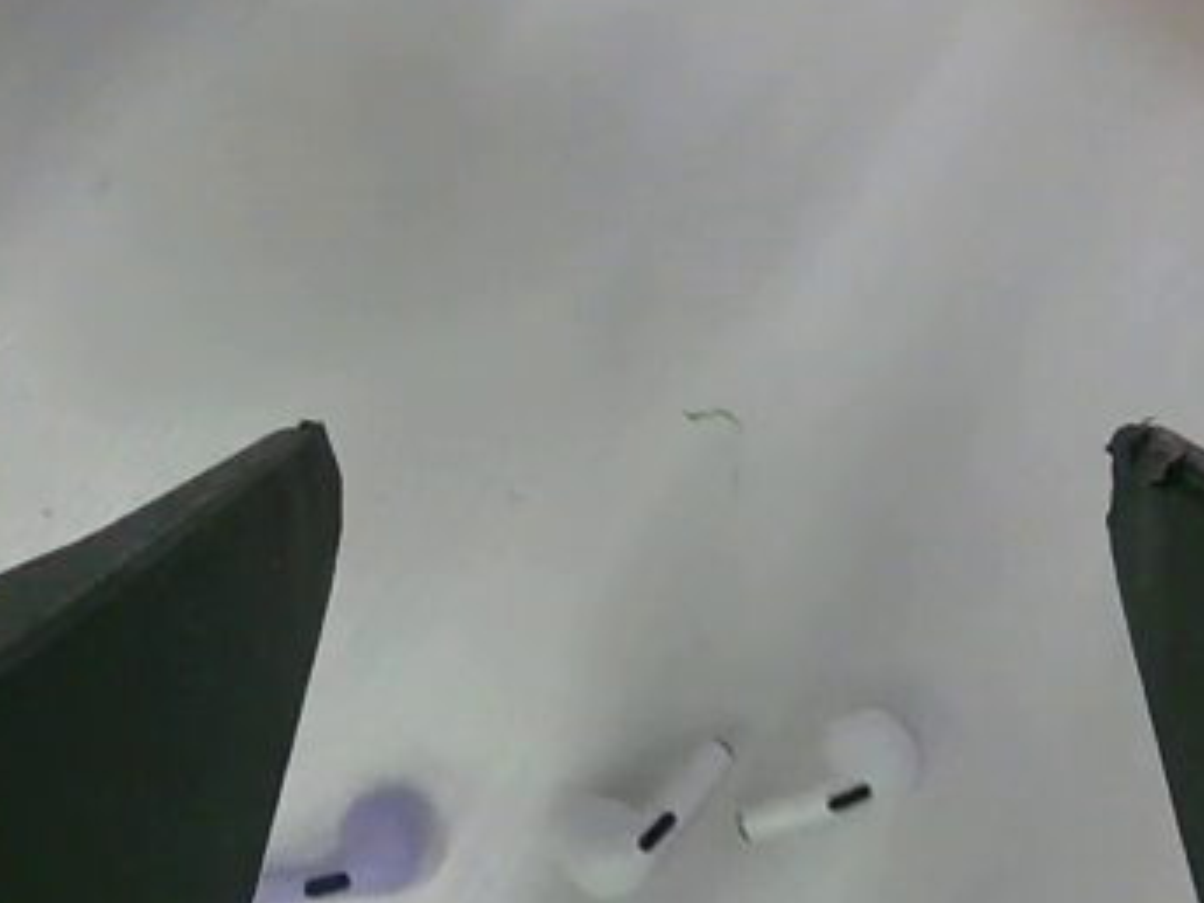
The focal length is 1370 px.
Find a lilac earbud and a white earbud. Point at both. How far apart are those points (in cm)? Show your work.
Lilac earbud: pixel (393, 827), depth ~ 22.4 cm
White earbud: pixel (610, 838), depth ~ 22.7 cm
Offset across the image ~ 3.6 cm
Depth offset = 22.7 - 22.4 = 0.3 cm
Straight-line distance = sqrt(offset across the image**2 + depth offset**2) = sqrt(3.6**2 + 0.3**2) = 3.6 cm
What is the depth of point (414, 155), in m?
0.27
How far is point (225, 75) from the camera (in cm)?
26.7
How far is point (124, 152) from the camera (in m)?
0.26
